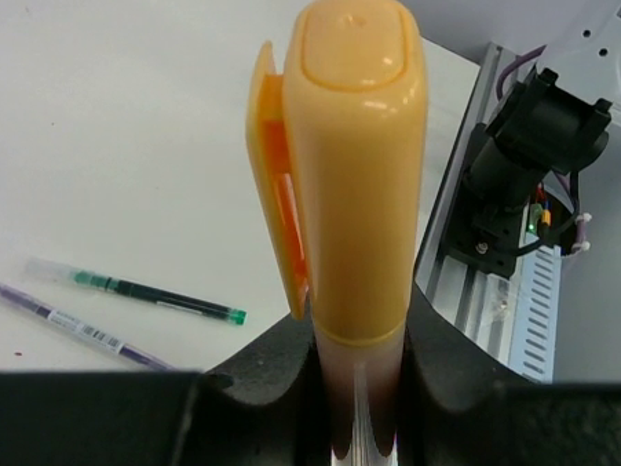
closer to camera (the orange pen cap at (349, 142) vs the alu rail at (456, 288)): The orange pen cap
sensor-to-green pen at (146, 294) distance: 37 cm
farther target (the spot at (57, 42), the purple pen at (72, 323)): The spot at (57, 42)
sensor-to-tabletop at (86, 86) distance: 48 cm
